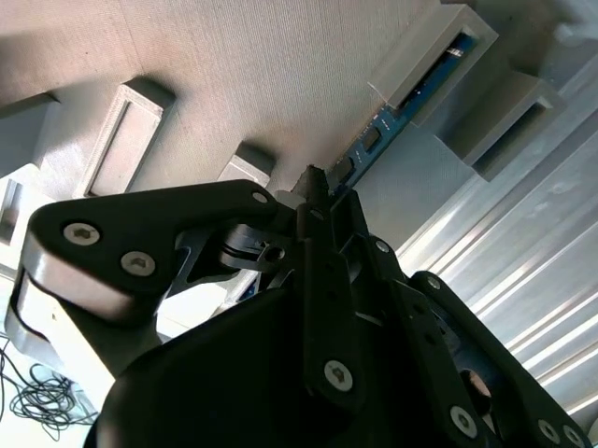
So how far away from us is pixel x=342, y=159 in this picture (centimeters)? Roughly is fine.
approximately 15 cm

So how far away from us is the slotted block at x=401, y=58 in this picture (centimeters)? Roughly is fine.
approximately 13 cm

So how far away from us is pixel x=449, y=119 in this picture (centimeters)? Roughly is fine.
approximately 15 cm

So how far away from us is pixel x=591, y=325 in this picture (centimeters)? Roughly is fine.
approximately 21 cm

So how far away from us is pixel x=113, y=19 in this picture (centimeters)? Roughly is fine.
approximately 13 cm

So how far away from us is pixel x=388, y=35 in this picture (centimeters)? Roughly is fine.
approximately 13 cm

